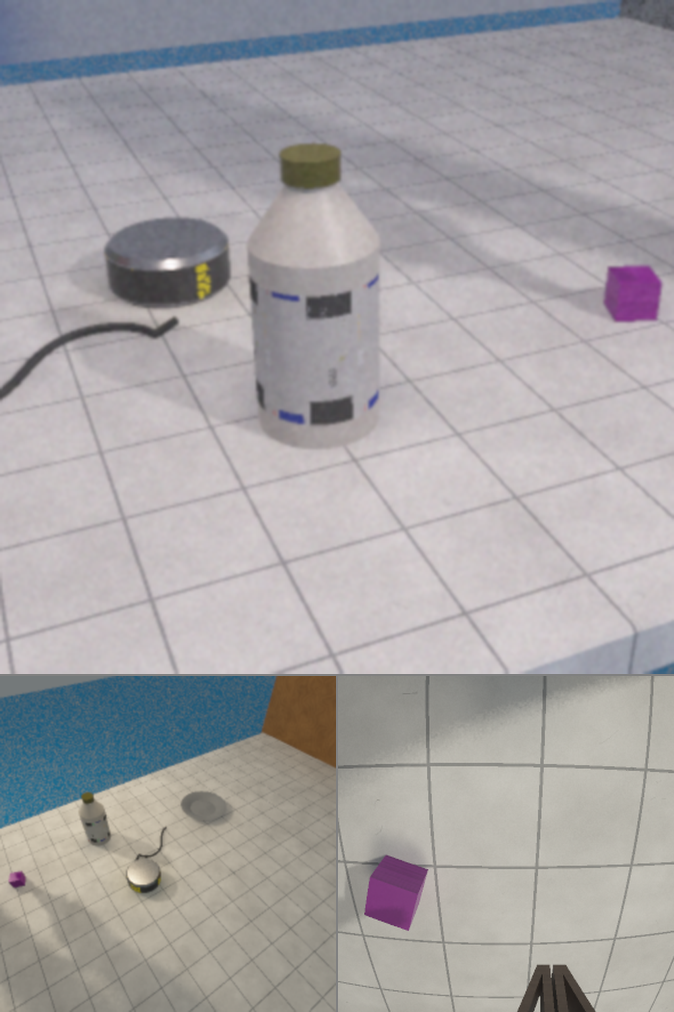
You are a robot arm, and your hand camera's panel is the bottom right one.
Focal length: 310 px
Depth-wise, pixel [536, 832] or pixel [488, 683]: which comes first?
pixel [488, 683]

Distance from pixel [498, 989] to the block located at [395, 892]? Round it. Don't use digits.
twelve centimetres

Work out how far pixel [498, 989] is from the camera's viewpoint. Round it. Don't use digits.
twenty-three centimetres

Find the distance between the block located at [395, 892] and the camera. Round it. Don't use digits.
sixteen centimetres

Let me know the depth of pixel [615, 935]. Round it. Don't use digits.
twenty-one centimetres

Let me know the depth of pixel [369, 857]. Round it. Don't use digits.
eighteen centimetres

